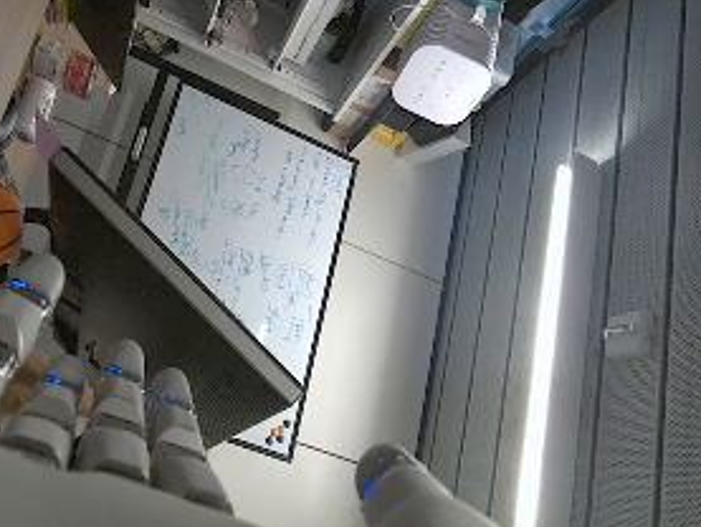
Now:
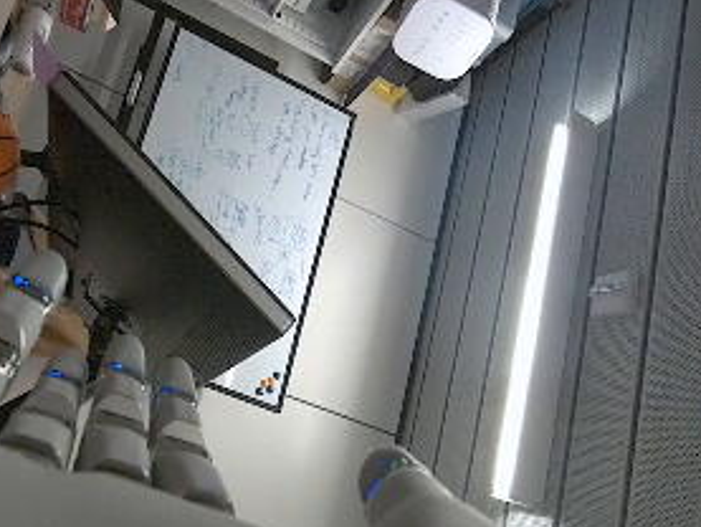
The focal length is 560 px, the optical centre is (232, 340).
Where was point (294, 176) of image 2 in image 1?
[299, 223]
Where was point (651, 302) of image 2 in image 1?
[668, 341]
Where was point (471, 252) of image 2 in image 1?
[480, 291]
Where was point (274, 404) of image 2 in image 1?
[286, 453]
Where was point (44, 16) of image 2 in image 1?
[48, 86]
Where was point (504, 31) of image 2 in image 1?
[502, 76]
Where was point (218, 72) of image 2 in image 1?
[221, 125]
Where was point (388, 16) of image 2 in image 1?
[386, 66]
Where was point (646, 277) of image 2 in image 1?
[661, 315]
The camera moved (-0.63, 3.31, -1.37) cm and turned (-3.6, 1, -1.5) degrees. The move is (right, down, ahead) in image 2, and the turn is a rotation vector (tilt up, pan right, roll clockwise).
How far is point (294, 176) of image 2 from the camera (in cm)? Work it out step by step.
In image 1: (299, 223)
Lens distortion: small, but non-square pixels can throw off triangulation
Depth by eye ≈ 218.7 cm
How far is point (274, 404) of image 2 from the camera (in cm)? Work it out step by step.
In image 1: (286, 453)
Lens distortion: small, but non-square pixels can throw off triangulation
Depth by eye ≈ 206.8 cm
